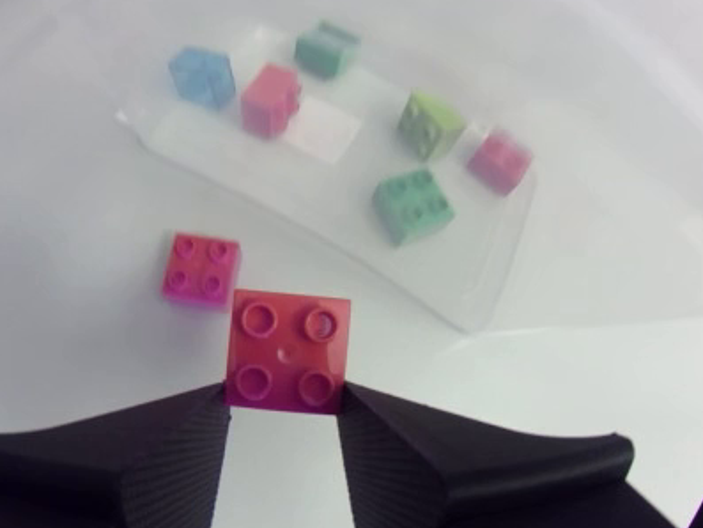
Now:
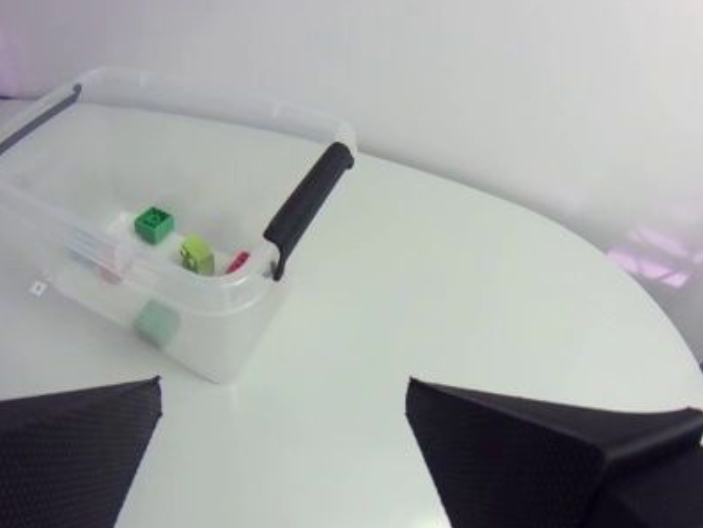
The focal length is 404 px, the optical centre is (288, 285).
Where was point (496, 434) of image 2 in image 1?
on the gripper
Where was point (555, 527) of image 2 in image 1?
on the gripper
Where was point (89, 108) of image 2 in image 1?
out of view
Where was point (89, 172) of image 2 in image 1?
out of view
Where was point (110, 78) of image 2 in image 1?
out of view
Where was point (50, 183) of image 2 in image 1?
out of view
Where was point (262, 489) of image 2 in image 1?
hidden
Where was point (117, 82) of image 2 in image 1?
out of view
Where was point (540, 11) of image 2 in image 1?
out of view
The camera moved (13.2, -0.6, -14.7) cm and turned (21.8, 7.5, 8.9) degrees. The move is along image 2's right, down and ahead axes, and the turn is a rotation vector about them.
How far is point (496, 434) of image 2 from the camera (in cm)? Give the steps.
Same point in image 1: it moves with the camera, so can't triangulate
Depth ≈ 6.3 cm
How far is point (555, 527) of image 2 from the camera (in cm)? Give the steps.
Same point in image 1: it moves with the camera, so can't triangulate
Depth ≈ 4.3 cm
